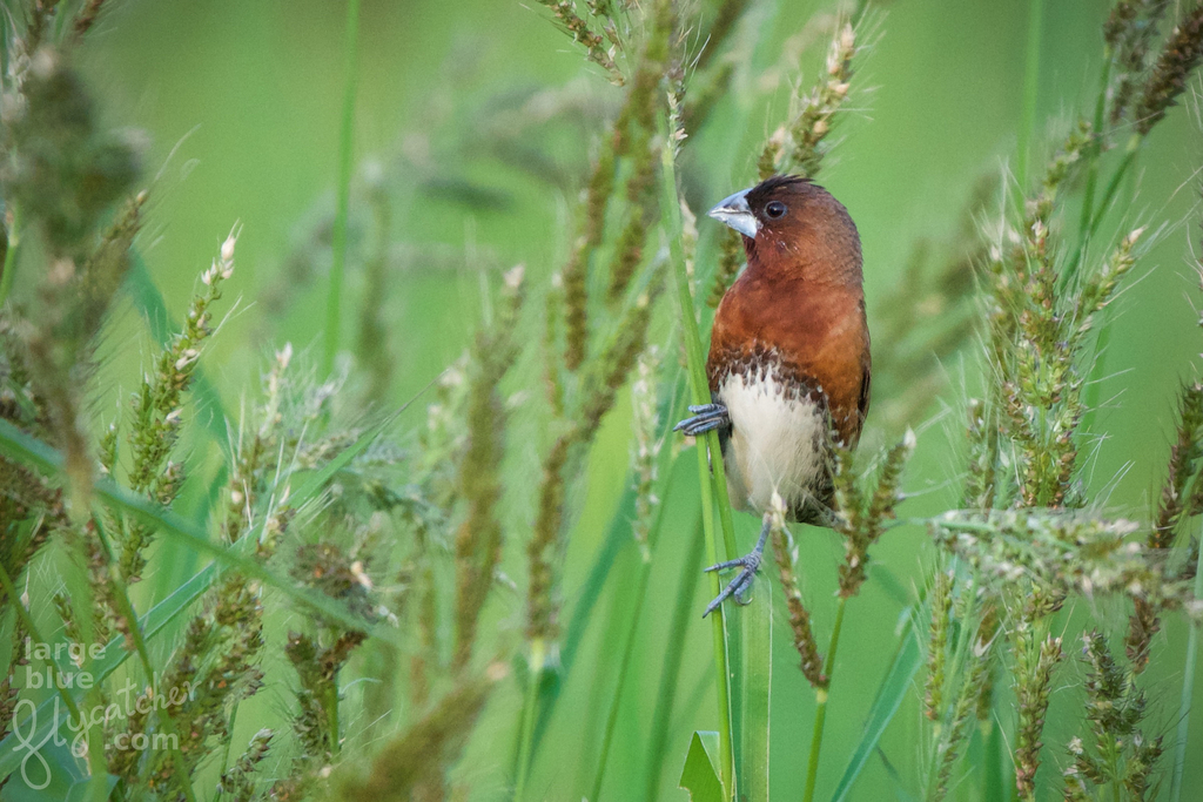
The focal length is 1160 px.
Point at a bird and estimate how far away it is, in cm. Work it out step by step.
Location: (787, 356)
Edges: (740, 601), (801, 180)
Size in the image = √((801 − 740)² + (601 − 180)²) = 425 px
Physical size ≈ 10.5 cm
Depth = focal length × physical size / size in the image = 1160 × 10.5 / 425 = 28.7 cm
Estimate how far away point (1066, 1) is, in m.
0.302
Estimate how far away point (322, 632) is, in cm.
19.8
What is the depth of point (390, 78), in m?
0.347
